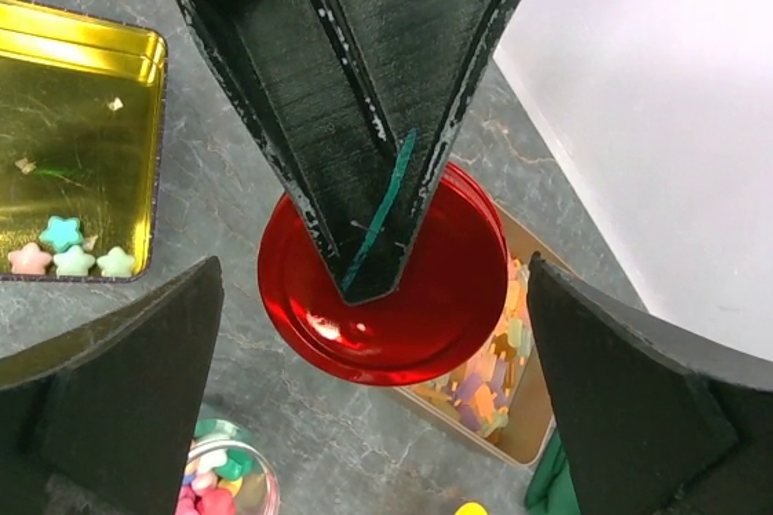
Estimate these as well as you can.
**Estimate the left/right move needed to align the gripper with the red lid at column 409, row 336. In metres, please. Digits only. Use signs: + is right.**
0.009

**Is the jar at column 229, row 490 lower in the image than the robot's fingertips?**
Yes

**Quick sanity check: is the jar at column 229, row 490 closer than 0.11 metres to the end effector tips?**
No

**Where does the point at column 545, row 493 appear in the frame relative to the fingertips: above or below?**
Below

